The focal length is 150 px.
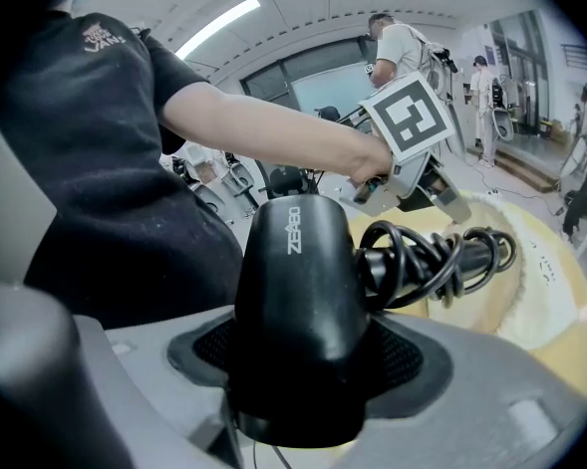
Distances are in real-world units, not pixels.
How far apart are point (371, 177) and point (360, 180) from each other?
0.014 meters

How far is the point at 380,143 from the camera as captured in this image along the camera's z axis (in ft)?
0.449

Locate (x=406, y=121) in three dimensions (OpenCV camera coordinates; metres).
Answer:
(0.107, -0.110, 0.103)

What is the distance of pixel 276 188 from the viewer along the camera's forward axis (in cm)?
148.8

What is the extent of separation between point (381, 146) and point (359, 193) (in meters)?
0.064

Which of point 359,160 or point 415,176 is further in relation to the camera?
point 359,160

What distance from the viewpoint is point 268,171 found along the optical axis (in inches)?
56.85

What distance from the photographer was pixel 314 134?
0.504 feet

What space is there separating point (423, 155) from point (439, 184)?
5.0 cm

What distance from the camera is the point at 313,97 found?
249.5 centimetres

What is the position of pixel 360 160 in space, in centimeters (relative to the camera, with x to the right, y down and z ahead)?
(7.6, -8.5, 15.4)

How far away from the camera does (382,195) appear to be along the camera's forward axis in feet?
0.543

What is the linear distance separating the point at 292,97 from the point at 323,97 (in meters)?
0.649

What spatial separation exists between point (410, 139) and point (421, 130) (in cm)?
1.5

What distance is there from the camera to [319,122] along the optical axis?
152mm

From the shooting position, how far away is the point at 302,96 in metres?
2.518

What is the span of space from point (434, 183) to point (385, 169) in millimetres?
63

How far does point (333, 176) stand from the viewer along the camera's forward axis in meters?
2.583

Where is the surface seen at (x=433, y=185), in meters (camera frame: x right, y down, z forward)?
(0.163, -0.058, 0.132)
